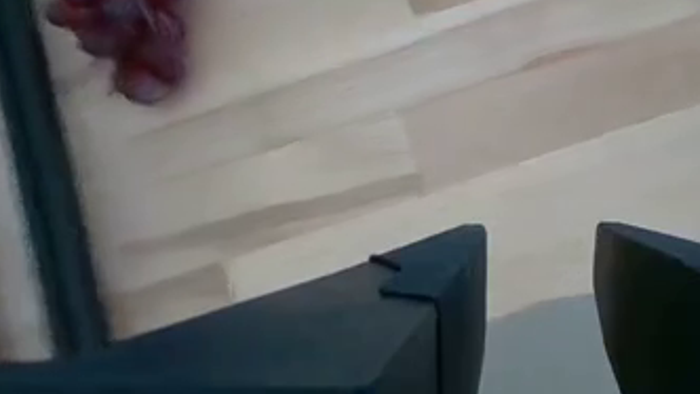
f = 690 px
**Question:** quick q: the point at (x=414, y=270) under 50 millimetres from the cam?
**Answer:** No.

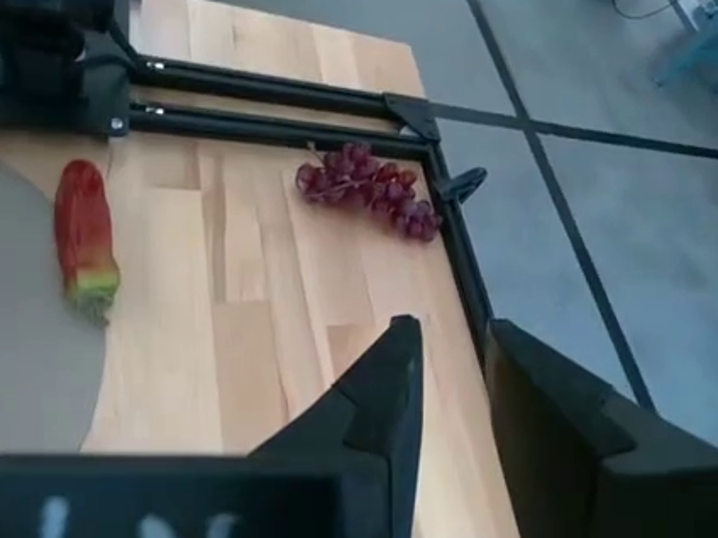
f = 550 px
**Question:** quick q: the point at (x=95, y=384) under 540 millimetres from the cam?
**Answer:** Yes.

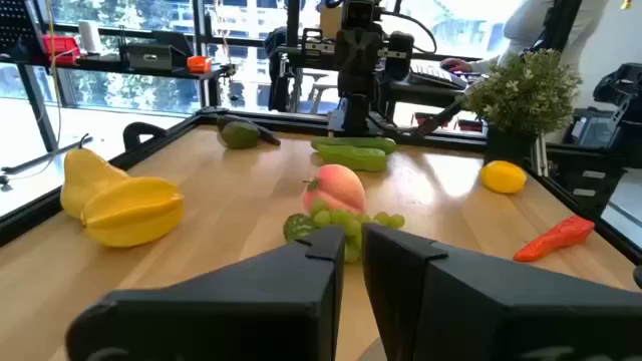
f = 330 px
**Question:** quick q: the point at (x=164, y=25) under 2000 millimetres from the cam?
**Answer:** No.

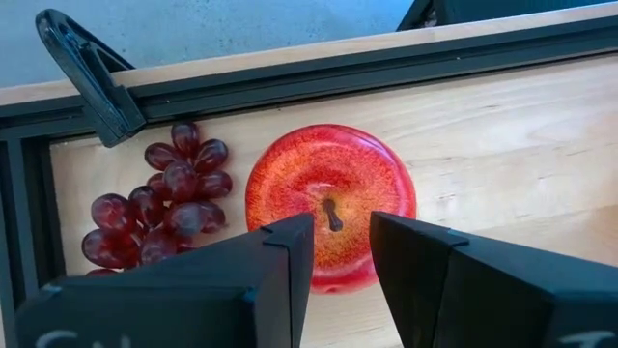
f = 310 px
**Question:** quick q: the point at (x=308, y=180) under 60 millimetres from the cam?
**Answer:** No.

